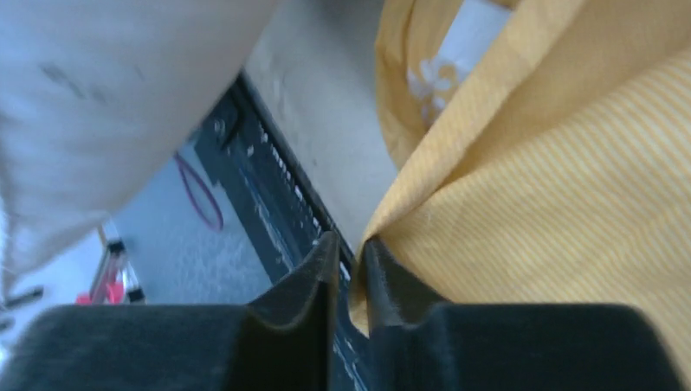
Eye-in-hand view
The z-distance from the camera to the point at (192, 8) is 14.6 cm.
As for the pillowcase located at (569, 157) and the point at (324, 128), the farther away is the point at (324, 128).
From where the picture was taken, the point at (238, 216) is about 46.2 cm away.
The depth of the point at (442, 214) is 16.8 cm.
